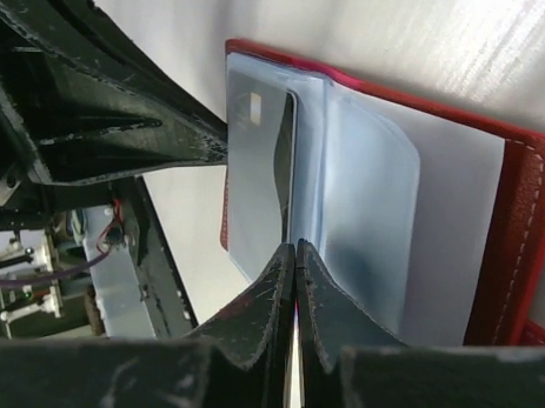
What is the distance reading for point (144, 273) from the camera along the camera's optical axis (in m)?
0.459

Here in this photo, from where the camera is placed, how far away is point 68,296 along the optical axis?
3452mm

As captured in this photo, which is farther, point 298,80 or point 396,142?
point 298,80

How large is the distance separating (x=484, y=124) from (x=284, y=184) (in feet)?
0.250

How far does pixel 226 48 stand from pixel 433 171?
128 millimetres

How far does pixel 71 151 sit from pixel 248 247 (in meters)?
0.089

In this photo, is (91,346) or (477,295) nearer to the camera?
(91,346)

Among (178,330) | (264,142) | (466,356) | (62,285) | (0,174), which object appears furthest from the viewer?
(62,285)

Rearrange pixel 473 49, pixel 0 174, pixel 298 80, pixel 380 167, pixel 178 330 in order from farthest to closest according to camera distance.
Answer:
pixel 178 330, pixel 0 174, pixel 298 80, pixel 380 167, pixel 473 49

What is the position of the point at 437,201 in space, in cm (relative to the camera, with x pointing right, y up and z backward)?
(4.0, 0.1, -11.1)

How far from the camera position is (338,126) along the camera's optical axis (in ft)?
0.447

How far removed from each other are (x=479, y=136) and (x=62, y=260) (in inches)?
135.66

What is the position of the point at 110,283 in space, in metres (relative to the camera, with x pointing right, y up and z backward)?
(-0.250, -0.123, -0.738)

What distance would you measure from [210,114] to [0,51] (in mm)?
80

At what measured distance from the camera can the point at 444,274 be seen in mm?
112

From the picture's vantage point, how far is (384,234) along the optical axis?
12.4 centimetres

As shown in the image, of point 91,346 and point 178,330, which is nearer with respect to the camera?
point 91,346

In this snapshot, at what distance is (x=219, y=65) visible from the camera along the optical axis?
0.224 meters

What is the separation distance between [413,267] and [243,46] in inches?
4.70

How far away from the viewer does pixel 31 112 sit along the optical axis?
18.7cm

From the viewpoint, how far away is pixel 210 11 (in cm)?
22.2

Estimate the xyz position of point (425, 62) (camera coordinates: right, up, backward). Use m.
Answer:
(0.038, 0.035, -0.111)

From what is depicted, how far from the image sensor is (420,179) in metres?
0.114
